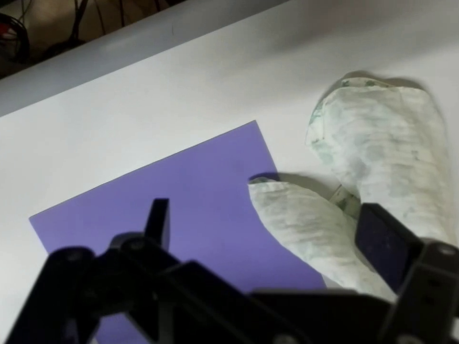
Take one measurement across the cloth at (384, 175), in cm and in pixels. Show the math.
Actual size ≈ 16.5 cm
Edge pixels: (309, 264), (438, 112)
Apparent size = √((438 - 309)² + (264 - 112)²) = 199 px
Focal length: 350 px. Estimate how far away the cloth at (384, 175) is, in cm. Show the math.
Distance = focal length · actual size / apparent size = 350 · 16.5 / 199 = 29.0 cm
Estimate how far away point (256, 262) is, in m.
0.359
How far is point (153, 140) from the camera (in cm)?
34.0
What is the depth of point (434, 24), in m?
0.293
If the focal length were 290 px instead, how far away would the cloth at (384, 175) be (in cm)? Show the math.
Distance = focal length · actual size / apparent size = 290 · 16.5 / 199 = 24.0 cm
